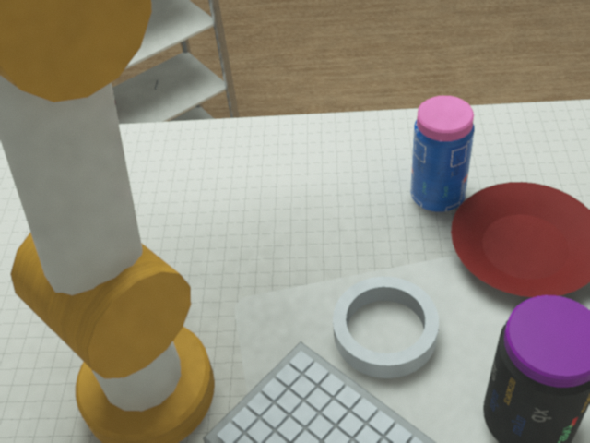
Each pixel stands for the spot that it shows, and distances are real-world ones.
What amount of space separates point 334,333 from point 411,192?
20.5 cm

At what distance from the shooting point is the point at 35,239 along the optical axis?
50.9 cm

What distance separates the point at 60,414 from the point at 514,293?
451 mm

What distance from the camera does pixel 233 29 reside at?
2564 mm

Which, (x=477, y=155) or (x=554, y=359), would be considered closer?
(x=554, y=359)

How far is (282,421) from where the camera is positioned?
2.155 ft

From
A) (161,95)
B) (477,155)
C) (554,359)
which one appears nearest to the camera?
(554,359)

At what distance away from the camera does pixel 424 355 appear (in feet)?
2.25

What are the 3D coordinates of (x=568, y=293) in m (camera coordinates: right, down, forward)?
(0.274, 0.072, 0.738)

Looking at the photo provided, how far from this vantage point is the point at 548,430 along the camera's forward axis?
586mm

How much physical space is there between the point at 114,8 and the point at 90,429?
1.367 ft

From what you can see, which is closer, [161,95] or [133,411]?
[133,411]

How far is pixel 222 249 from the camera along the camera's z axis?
81.2 cm

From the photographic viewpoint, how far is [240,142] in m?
0.93

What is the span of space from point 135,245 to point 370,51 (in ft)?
6.58

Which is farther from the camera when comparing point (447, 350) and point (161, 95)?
point (161, 95)

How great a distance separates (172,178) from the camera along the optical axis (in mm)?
892

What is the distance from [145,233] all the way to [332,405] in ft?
1.01

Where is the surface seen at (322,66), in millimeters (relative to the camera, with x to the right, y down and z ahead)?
(88, -499, 2385)

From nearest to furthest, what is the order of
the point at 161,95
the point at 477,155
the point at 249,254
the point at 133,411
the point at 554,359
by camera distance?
the point at 554,359
the point at 133,411
the point at 249,254
the point at 477,155
the point at 161,95

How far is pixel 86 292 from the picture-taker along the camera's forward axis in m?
0.52

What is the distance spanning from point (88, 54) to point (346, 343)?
0.40 m

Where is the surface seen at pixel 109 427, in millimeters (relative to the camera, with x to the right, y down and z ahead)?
(-162, 180, 644)
